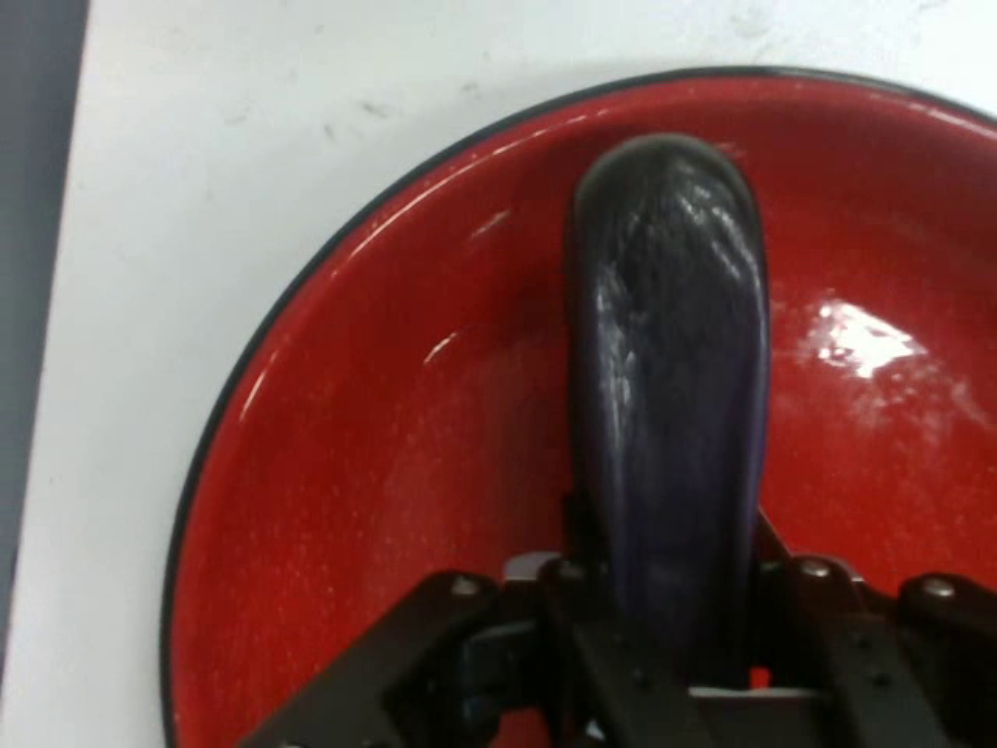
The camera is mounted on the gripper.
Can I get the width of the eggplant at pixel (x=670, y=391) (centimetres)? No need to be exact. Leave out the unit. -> 3
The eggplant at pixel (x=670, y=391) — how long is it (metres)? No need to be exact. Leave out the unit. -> 0.09
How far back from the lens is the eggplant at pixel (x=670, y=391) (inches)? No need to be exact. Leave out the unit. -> 6
